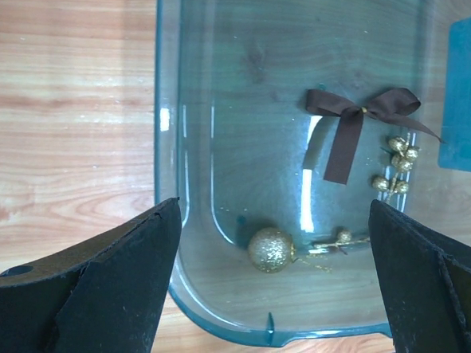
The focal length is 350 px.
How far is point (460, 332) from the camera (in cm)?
7.6
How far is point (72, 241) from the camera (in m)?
0.276
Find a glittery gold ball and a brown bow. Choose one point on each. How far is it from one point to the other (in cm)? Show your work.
Glittery gold ball: pixel (271, 249), depth ≈ 27.8 cm
Brown bow: pixel (355, 114), depth ≈ 28.6 cm
Offset in the image plane ≈ 13.0 cm
Depth offset = 28.6 - 27.8 = 0.8 cm
Total distance = sqrt(offset in the image plane^2 + depth offset^2) = sqrt(13.0^2 + 0.8^2) = 13.0 cm
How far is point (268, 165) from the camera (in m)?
0.301
